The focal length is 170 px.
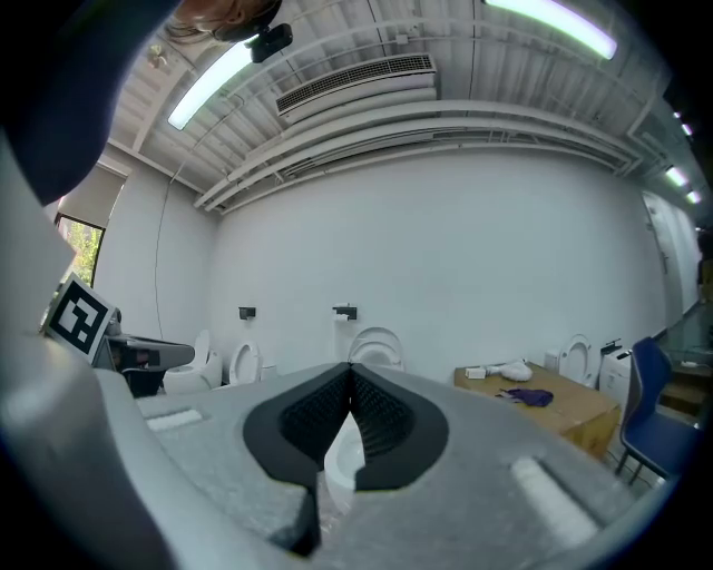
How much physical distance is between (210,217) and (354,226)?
2.475m

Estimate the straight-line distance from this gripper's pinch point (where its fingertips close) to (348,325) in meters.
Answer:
1.215

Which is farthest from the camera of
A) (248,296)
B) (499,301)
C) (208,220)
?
(208,220)

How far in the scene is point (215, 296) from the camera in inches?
76.30

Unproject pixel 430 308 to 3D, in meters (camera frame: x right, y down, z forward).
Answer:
(0.532, 0.186, 1.118)

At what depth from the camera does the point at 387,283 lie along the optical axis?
1.246m

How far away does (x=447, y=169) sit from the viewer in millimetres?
1224

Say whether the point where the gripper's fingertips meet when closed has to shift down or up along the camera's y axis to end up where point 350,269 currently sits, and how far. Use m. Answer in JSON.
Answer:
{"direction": "up", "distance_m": 0.156}

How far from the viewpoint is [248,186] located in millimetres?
2057

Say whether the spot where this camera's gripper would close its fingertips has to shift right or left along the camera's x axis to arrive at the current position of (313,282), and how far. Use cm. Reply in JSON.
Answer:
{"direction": "left", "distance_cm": 35.4}

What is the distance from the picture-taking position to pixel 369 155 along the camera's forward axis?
4.681 ft

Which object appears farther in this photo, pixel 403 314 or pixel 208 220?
pixel 208 220

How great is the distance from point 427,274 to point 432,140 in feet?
4.201

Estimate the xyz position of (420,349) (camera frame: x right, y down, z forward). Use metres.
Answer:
(0.460, 0.466, 1.091)

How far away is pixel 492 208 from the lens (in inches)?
41.71

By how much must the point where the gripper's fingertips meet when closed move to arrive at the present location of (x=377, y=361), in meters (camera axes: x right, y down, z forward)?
(0.145, 0.434, 0.873)

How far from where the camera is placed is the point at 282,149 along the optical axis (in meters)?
1.243

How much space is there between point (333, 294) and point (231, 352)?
1546 millimetres

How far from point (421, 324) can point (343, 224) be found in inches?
41.25

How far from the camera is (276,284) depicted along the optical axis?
1.584 metres

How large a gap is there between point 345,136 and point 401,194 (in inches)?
27.82

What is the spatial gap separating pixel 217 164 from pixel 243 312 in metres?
1.897

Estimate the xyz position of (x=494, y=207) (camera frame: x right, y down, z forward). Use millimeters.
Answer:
(1115, -602, 1058)

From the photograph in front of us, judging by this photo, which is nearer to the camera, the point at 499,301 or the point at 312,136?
the point at 499,301

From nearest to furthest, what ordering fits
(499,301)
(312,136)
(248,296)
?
(499,301)
(312,136)
(248,296)

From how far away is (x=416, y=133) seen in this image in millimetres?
1136

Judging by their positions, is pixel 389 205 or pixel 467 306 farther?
pixel 389 205
